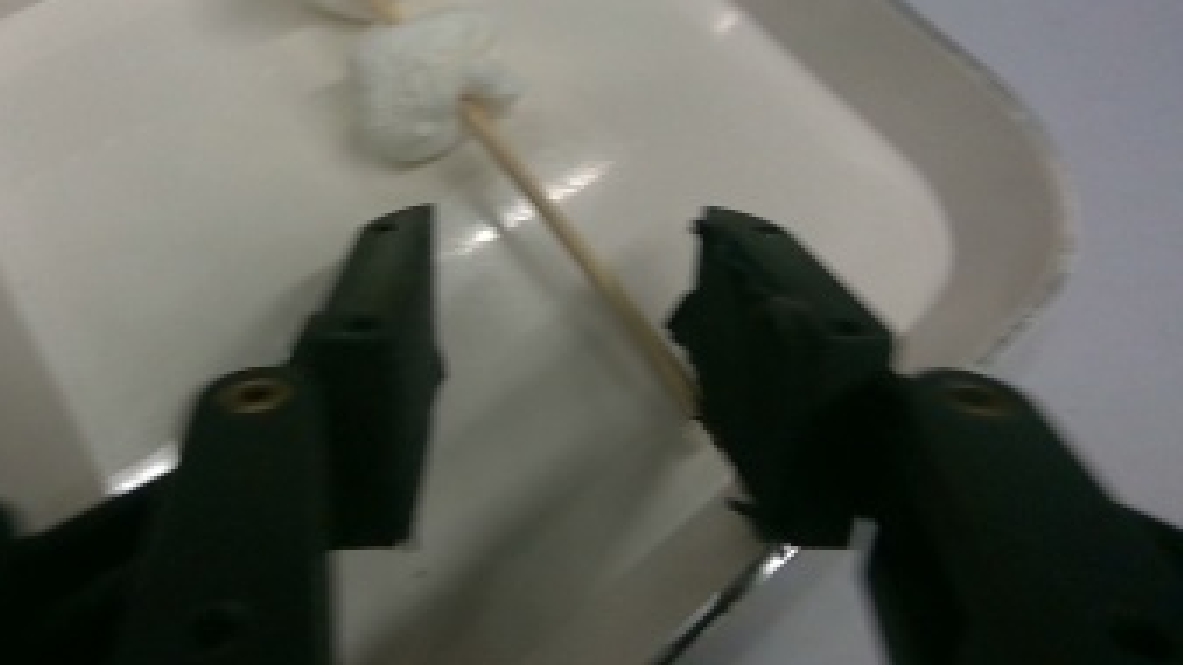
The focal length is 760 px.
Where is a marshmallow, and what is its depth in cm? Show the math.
Position in the image: (428, 64)
Endpoints: (357, 117), (491, 49)
Span in pixels = √((491 - 357)² + (117 - 49)²) = 150 px
Physical span ≈ 2.4 cm
Distance from the camera = focal length · physical span / span in pixels = 760 · 2.4 / 150 = 12.2 cm
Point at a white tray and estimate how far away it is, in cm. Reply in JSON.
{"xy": [78, 78], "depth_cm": 13.2}
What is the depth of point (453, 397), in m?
0.110
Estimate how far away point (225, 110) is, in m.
0.131
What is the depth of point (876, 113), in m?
0.134
